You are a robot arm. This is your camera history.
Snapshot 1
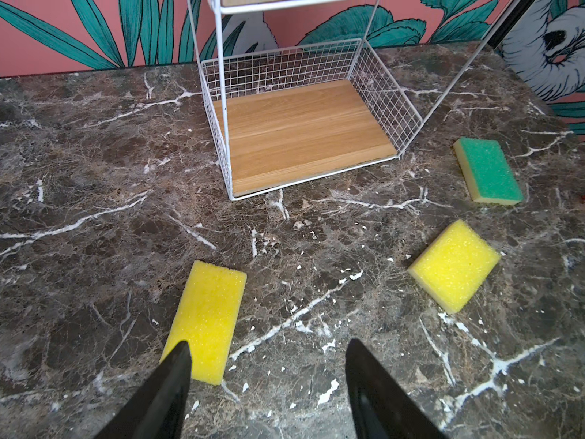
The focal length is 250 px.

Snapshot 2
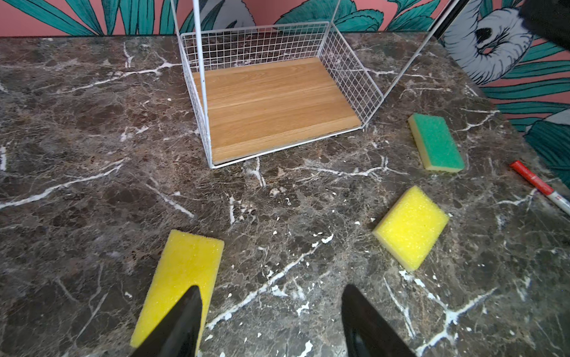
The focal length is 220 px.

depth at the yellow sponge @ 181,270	0.262 metres
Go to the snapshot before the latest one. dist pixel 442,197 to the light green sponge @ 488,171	0.091 metres
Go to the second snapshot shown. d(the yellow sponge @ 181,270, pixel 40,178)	0.235 metres
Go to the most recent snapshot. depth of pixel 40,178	0.283 metres
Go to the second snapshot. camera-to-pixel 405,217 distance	0.365 metres
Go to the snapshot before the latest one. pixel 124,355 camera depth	0.265 metres
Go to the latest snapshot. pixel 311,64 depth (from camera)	0.489 metres
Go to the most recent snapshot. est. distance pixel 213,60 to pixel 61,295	0.423 metres
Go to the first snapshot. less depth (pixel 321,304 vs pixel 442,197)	pixel 321,304
